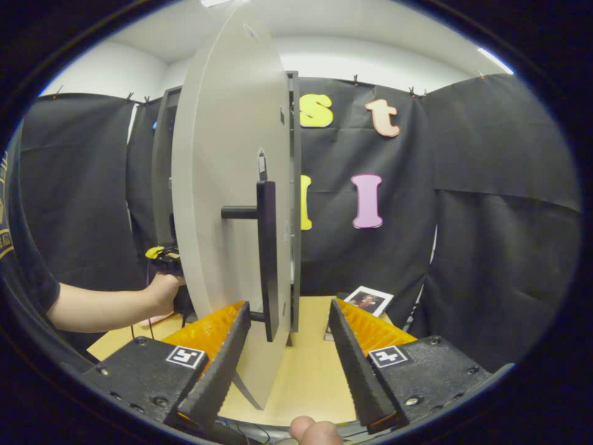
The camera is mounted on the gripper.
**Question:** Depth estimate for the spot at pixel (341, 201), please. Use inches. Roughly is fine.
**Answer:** Depth: 39 inches.

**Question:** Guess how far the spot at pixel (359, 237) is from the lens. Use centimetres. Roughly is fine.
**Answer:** I'd say 101 centimetres.

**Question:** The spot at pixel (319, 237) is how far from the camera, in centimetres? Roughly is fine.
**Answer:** The camera is 100 centimetres from the spot at pixel (319, 237).

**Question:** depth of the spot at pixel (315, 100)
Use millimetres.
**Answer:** About 942 millimetres.

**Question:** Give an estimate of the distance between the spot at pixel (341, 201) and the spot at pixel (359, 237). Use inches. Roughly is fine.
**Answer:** Looks like 9 inches.

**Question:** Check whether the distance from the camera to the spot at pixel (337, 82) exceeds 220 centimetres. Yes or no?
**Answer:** no

